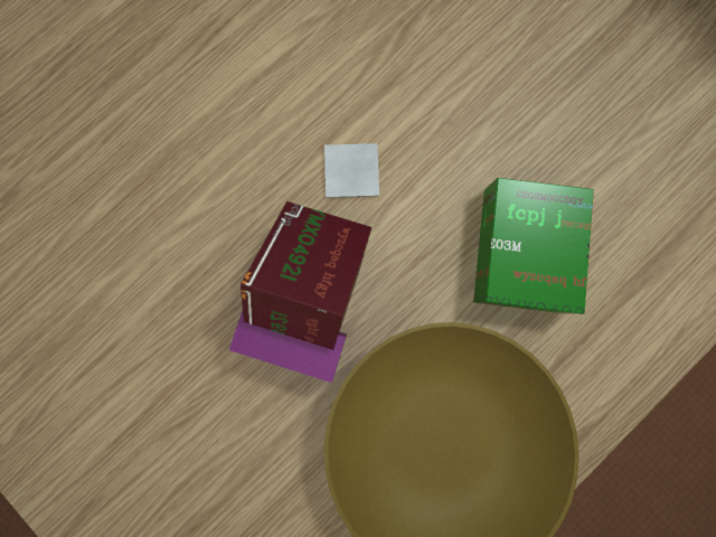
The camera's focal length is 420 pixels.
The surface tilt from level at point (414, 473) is 0 deg.
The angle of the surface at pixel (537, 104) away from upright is 90 deg.
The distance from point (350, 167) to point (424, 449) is 241 mm.
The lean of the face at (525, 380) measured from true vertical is 45 deg.
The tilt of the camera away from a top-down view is 5 deg.
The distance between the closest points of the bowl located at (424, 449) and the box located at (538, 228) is 19 mm.
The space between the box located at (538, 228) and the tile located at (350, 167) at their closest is 89 mm.
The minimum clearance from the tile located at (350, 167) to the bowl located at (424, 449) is 118 mm.
